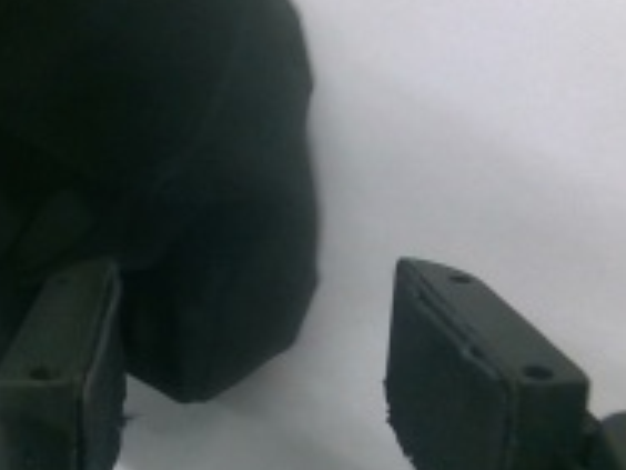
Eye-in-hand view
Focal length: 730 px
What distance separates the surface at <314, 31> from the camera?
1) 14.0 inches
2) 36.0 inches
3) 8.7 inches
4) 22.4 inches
3) 8.7 inches
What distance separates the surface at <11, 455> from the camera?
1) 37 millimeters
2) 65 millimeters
2) 65 millimeters
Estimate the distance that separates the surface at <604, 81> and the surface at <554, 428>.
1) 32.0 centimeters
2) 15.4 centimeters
2) 15.4 centimeters
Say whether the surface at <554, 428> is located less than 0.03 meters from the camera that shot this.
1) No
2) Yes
1) No
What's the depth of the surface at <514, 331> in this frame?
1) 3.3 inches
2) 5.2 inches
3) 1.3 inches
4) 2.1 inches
1) 3.3 inches
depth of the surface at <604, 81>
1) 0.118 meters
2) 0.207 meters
2) 0.207 meters
